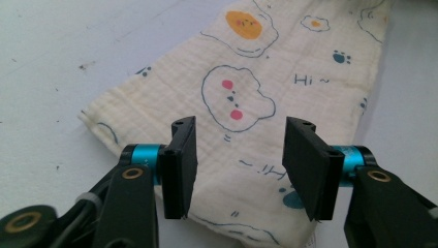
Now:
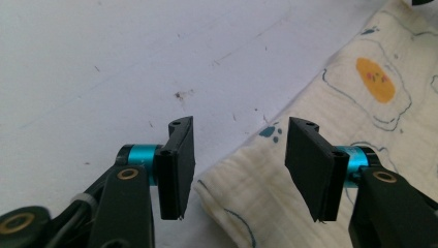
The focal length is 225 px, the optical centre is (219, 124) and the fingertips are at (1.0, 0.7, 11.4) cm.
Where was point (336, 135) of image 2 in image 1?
[198, 64]
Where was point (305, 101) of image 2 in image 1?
[177, 48]
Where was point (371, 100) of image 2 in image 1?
[236, 38]
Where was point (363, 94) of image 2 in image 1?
[226, 34]
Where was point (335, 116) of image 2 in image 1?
[199, 52]
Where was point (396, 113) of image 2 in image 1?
[263, 45]
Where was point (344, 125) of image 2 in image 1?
[206, 57]
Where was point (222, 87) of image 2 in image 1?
[120, 55]
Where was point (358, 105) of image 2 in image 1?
[220, 41]
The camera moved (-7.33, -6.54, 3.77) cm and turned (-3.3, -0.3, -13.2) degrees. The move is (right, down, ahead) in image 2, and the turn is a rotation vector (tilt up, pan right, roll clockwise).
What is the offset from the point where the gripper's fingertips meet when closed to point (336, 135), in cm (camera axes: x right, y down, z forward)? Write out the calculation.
Same point in image 1: (198, 64)
Lens distortion: small
Without the rotation = (198, 64) rotated by (3.3, 0.3, 13.2) degrees = (215, 47)
Parallax in x = 215 - 336 = -121 px
Pixels from centre = 215 - 219 = -4 px
Depth = (focal length * move right - pixels from centre * move ahead) / parallax = (225 * (-7.33) - (-4) * 3.77) / (-121) = (-1649.25 - (-15.08)) / (-121) = -1634.17 / (-121) = 13.5 cm
Right of the camera = (x - centre x) * depth / focal length = (336 - 219) * 13.5 / 225 = 7.0 cm
Down from the camera = (y - centre y) * depth / focal length = (135 - 124) * 13.5 / 225 = 0.7 cm
Offset = (right, down, depth) - fingertips = (7.0, 0.7, 13.5) - (1.0, 0.7, 11.4) = (6.0, 0.0, 2.1) cm
Would closing now pinch that exact spot? no
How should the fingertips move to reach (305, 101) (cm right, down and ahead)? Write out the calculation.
Same point in image 1: (177, 48)
Lens distortion: small
Without the rotation = (177, 48) rotated by (3.3, 0.3, 13.2) degrees = (198, 26)
Parallax in x = 198 - 305 = -107 px
Pixels from centre = 198 - 219 = -21 px
Depth = (focal length * move right - pixels from centre * move ahead) / parallax = (225 * (-7.33) - (-21) * 3.77) / (-107) = (-1649.25 - (-79.17)) / (-107) = -1570.08 / (-107) = 14.7 cm
Right of the camera = (x - centre x) * depth / focal length = (305 - 219) * 14.7 / 225 = 5.6 cm
Down from the camera = (y - centre y) * depth / focal length = (101 - 124) * 14.7 / 225 = -1.5 cm
Offset = (right, down, depth) - fingertips = (5.6, -1.5, 14.7) - (1.0, 0.7, 11.4) = (4.6, -2.2, 3.3) cm
Would closing now pinch that exact spot? no
